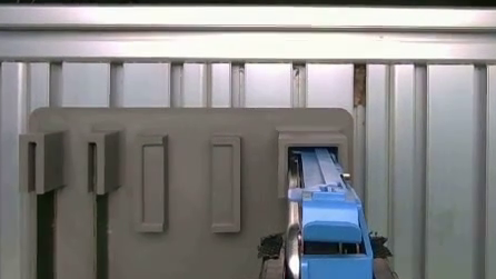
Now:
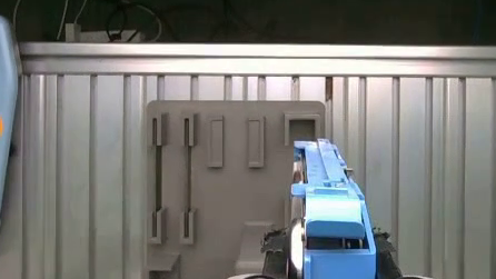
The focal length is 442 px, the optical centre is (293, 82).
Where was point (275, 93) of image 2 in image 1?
[261, 95]
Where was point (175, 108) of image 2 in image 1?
[80, 122]
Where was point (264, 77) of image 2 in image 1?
[241, 65]
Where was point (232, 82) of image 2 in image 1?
[185, 75]
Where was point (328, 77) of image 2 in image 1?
[358, 65]
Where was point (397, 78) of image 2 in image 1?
[481, 67]
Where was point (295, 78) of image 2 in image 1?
[298, 67]
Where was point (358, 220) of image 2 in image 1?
moved
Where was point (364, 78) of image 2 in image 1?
[422, 67]
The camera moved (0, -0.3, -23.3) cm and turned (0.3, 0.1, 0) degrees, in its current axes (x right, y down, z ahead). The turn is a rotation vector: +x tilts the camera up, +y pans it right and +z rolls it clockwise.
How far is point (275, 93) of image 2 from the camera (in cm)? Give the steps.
Same point in image 1: (261, 95)
Lens distortion: small
Without the rotation = (261, 95) rotated by (-0.3, -0.1, 0) degrees = (260, 97)
Shift in x = 260 - 275 = -15 px
Pixels from centre = 260 - 293 = -33 px
Depth = (focal length * move right - pixels from centre * move ahead) / shift = (442 * 0 - (-33) * (-23.3)) / (-15) = (0 - 768.9) / (-15) = -768.9 / (-15) = 51.3 cm
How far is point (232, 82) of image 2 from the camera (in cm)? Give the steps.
Same point in image 1: (185, 75)
Lens distortion: small
Without the rotation = (185, 75) rotated by (-0.3, -0.1, 0) degrees = (184, 77)
Shift in x = 184 - 232 = -48 px
Pixels from centre = 184 - 293 = -109 px
Depth = (focal length * move right - pixels from centre * move ahead) / shift = (442 * 0 - (-109) * (-23.3)) / (-48) = (0 - 2539.7) / (-48) = -2539.7 / (-48) = 52.9 cm
